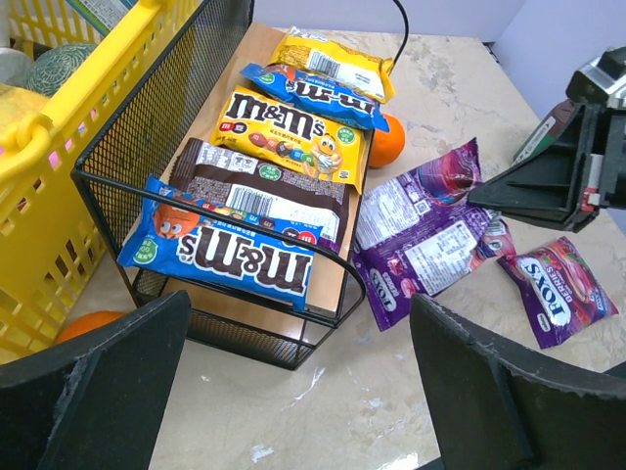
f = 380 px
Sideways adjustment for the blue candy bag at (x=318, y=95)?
Right 9 mm
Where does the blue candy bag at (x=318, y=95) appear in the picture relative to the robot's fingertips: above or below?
Above
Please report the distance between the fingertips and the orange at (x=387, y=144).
~413 mm
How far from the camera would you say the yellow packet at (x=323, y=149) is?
~318 mm
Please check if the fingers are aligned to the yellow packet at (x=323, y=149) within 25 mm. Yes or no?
No
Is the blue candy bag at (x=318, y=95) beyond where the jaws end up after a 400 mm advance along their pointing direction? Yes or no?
No
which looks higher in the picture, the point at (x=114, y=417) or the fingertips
The fingertips
